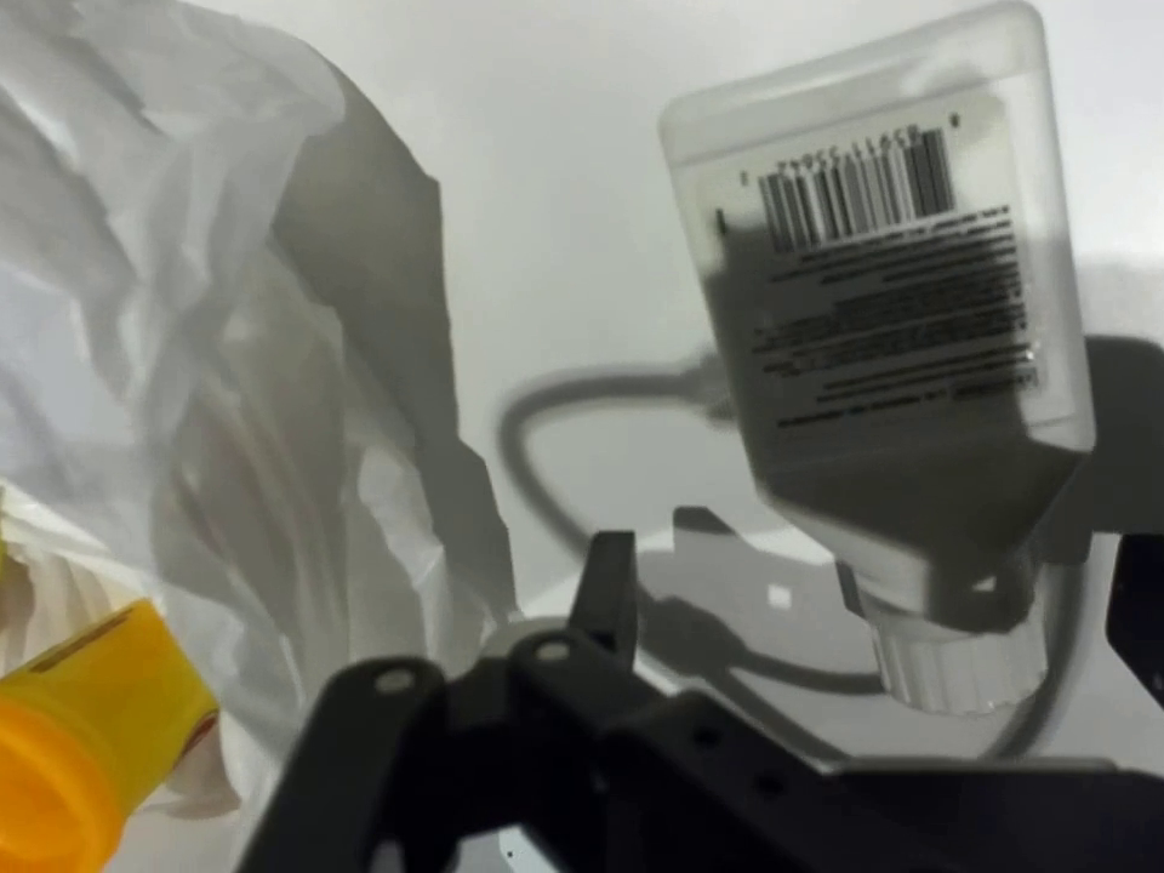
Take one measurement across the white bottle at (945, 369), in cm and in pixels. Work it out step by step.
True span: about 5.4 cm
Edges: (740, 424), (1081, 333)
Apparent span = sqrt((1081 - 740)^2 + (424 - 333)^2) = 353 px
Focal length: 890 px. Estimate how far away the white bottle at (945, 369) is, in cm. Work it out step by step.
Depth = focal length * true span / apparent span = 890 * 5.4 / 353 = 13.6 cm
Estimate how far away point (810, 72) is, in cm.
12.5
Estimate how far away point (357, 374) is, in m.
0.178
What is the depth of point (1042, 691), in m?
0.198
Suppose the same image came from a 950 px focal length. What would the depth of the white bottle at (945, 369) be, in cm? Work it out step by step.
Depth = focal length * true span / apparent span = 950 * 5.4 / 353 = 14.5 cm
